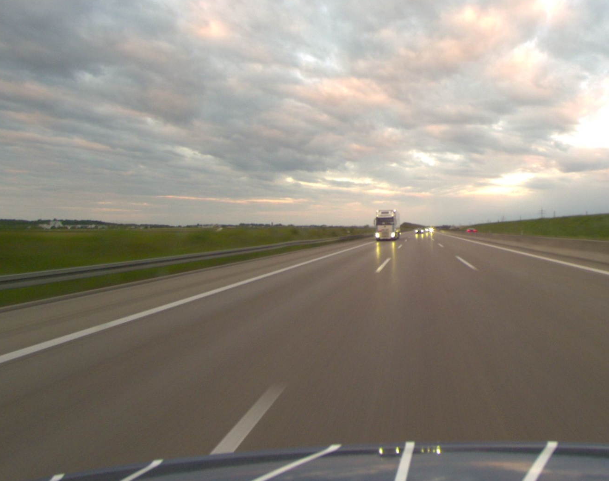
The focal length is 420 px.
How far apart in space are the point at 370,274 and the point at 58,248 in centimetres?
1070

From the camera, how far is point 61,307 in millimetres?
11908

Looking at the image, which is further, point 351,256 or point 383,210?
point 383,210

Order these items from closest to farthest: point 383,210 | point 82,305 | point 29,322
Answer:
point 29,322, point 82,305, point 383,210

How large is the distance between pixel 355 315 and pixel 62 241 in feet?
44.0

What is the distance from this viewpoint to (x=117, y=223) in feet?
66.0

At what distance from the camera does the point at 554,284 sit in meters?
10.2

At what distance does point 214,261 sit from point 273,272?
161 inches

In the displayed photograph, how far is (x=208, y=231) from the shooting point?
26359 millimetres

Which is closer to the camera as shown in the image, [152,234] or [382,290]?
[382,290]

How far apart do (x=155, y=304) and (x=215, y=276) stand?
616 centimetres

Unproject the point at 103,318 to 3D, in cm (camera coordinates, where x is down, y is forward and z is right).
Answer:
(157, 996, -385)

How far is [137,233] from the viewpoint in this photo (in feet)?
70.4

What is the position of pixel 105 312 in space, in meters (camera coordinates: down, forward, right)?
(1.54, 10.50, -4.02)

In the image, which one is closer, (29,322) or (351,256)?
(29,322)

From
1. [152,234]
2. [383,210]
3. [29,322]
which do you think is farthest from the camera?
[383,210]

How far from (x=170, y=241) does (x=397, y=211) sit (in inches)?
1451

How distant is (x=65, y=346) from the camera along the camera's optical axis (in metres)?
7.68

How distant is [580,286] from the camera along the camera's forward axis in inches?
381

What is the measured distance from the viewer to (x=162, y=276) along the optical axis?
1671 centimetres

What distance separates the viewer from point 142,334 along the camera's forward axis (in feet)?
26.2

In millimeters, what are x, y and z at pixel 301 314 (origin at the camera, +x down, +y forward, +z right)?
(1464, 8667, 56)

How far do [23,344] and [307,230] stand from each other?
39968 mm
